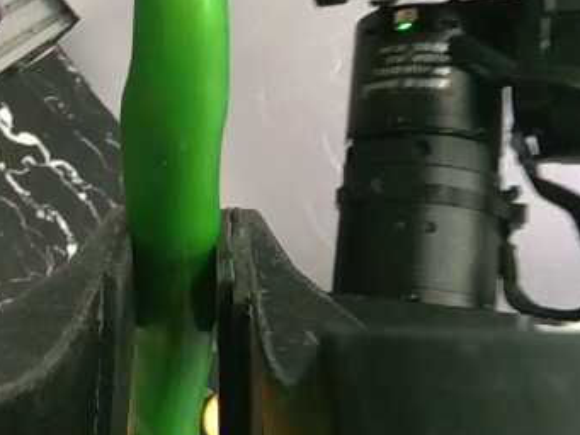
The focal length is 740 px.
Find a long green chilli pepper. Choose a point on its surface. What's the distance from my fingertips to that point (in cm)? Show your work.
Where the fingertips would meet: pixel (181, 220), depth ~ 14.9 cm
Long green chilli pepper: pixel (177, 111), depth ~ 10.7 cm
Ahead = object depth - fingertip depth = 10.7 - 14.9 = -4.2 cm
Right of the fingertips ~ 0.2 cm
Down from the fingertips ~ -2.1 cm
Straight-line distance = sqrt(ahead**2 + right**2 + down**2) = sqrt((-4.2)**2 + 0.2**2 + (-2.1)**2) = 4.7 cm
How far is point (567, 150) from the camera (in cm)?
23.2
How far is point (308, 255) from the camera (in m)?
0.778
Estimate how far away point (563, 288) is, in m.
0.703
